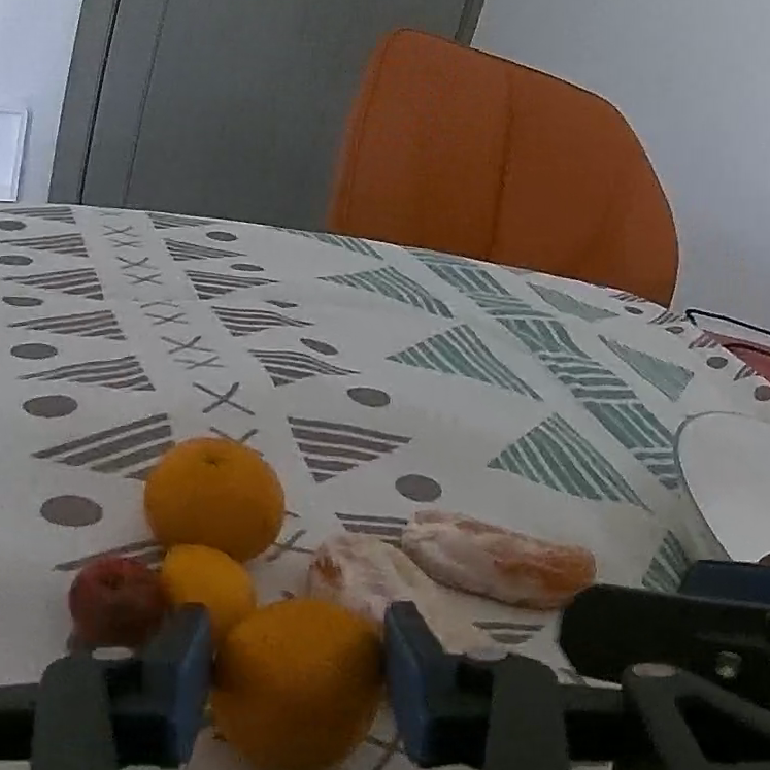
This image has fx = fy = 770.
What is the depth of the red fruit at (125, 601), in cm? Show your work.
Real span ≈ 2.5 cm
Opposite edges: (68, 600), (167, 602)
Apparent span = sqrt((167 - 68)^2 + (602 - 600)^2) = 99 px
Depth = focal length * real span / apparent span = 770 * 2.5 / 99 = 19.4 cm
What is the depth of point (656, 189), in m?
0.84
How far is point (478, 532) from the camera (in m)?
0.23
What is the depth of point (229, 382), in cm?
29.4
